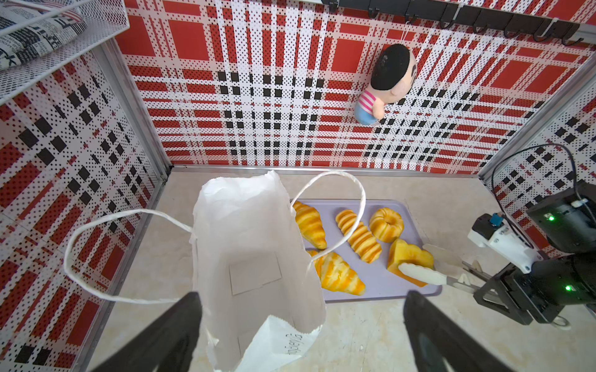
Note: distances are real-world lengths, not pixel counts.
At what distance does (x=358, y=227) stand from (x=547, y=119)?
2.301ft

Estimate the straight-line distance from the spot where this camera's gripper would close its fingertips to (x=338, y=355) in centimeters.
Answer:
41.1

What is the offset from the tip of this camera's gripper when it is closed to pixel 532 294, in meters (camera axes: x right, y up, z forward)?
(0.339, -0.102, 0.210)

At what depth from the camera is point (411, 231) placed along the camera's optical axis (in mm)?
608

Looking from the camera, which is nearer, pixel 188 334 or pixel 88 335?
pixel 188 334

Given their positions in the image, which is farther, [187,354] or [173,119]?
[173,119]

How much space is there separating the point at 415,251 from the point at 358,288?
0.170 metres

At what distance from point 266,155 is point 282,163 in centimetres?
6.4

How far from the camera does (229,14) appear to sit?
430 mm

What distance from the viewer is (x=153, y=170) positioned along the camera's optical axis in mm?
653

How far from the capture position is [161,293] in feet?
1.438

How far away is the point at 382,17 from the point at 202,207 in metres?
0.519

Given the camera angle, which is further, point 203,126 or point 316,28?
point 203,126

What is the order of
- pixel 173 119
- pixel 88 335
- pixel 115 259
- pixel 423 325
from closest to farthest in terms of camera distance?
1. pixel 423 325
2. pixel 88 335
3. pixel 115 259
4. pixel 173 119

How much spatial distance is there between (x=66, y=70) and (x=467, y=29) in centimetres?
83.0

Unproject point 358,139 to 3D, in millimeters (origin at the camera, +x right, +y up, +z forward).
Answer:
(200, 141, 720)

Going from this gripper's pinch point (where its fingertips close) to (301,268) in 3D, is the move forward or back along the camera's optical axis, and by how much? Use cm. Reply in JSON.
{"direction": "forward", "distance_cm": 16.8}

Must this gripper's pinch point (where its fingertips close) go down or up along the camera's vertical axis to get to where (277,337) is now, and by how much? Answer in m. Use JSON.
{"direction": "down", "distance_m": 0.119}

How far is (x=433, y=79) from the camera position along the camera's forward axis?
58.0cm

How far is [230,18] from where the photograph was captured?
43.5 cm

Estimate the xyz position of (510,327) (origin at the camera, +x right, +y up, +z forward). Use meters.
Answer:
(0.474, -0.306, 0.472)

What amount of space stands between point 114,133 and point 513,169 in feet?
4.084

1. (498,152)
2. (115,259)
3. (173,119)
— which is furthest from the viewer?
(498,152)

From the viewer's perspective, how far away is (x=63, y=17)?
265 mm

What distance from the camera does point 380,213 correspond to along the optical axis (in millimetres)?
586

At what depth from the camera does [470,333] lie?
1.492 feet

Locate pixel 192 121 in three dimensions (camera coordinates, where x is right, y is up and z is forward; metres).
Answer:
(-0.312, 0.169, 0.601)
